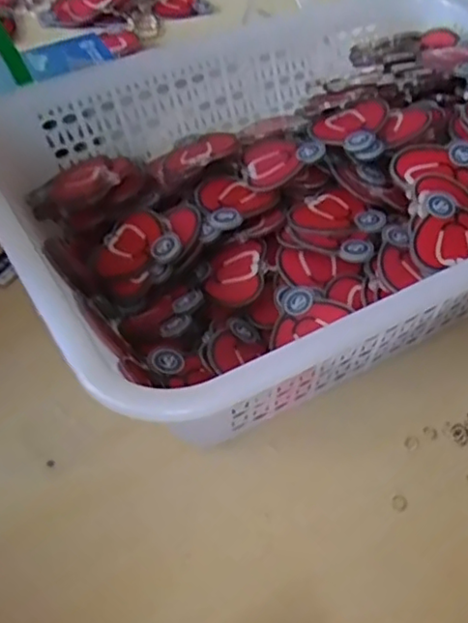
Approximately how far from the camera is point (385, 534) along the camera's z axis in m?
0.28

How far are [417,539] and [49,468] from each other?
19.8cm

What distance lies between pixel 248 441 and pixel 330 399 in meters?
0.05

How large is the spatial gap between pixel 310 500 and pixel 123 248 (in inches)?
7.52

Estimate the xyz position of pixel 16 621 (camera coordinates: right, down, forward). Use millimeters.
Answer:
(-102, 145, 273)

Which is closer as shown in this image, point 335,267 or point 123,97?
point 335,267

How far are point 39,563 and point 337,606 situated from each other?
5.84 inches

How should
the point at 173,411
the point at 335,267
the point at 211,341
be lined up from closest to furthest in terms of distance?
the point at 173,411 → the point at 211,341 → the point at 335,267

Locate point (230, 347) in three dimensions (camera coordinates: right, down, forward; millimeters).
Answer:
(-1, 21, 331)

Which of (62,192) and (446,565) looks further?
(62,192)

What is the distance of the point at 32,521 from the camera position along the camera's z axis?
308mm

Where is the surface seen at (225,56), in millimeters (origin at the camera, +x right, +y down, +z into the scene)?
(0, -163, 460)

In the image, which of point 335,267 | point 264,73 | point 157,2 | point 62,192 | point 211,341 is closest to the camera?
point 211,341

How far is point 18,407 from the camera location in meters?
0.35

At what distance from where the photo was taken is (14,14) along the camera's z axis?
682 millimetres

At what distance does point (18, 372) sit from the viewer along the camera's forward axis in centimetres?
36.8

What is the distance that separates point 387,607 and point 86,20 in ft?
1.96

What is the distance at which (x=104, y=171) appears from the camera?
416 mm

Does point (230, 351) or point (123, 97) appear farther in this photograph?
point (123, 97)

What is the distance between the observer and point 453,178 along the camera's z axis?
0.36 meters

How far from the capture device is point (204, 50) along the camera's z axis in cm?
45.4

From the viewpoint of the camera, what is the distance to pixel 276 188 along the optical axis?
40.3cm

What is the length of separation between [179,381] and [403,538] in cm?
14.2
